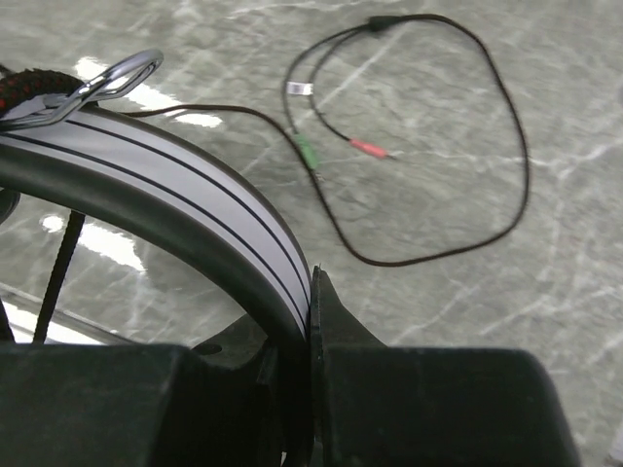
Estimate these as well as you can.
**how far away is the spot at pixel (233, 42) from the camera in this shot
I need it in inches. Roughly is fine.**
That's 14 in.

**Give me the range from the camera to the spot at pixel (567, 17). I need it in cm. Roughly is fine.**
Estimated at 38 cm.

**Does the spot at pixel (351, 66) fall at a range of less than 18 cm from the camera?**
no

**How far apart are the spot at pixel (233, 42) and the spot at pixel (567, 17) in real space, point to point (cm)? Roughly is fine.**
About 33 cm, straight-line.

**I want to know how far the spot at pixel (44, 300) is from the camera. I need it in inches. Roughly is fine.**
Estimated at 13 in.

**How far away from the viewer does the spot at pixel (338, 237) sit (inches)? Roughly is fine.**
I'd say 14 in.

